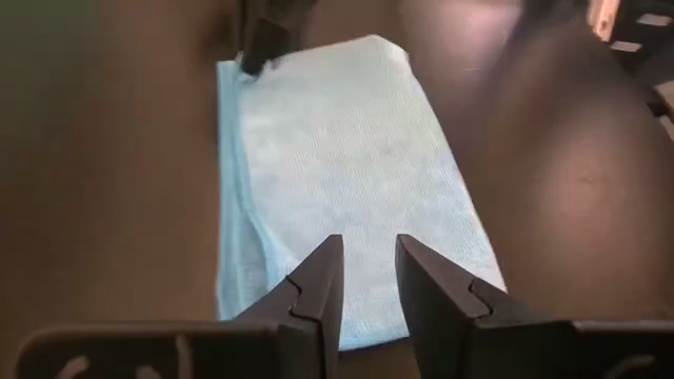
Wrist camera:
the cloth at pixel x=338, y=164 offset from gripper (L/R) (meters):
left by 0.012
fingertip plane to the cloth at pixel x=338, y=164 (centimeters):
12.8
